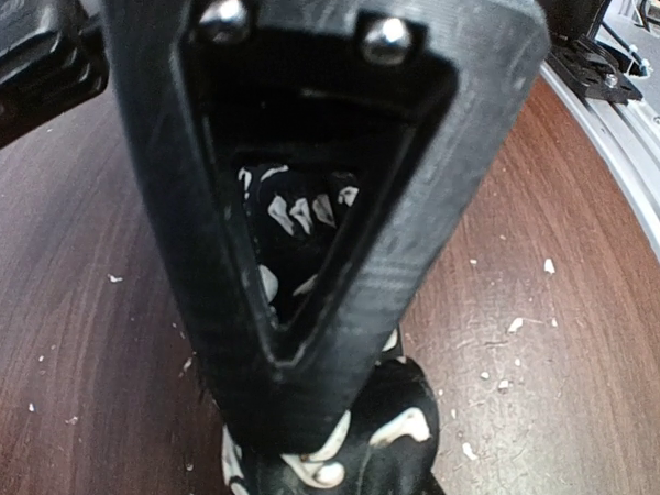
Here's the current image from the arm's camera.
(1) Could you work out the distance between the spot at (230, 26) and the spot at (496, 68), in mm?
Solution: I get 34 mm.
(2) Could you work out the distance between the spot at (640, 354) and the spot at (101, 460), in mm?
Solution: I get 200 mm.
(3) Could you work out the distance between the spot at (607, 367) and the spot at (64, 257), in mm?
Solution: I get 239 mm.
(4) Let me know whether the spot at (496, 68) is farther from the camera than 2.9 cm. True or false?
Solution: true
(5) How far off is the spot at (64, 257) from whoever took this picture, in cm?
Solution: I'd say 15.0 cm.
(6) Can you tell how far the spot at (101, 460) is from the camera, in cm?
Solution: 9.5 cm or so.
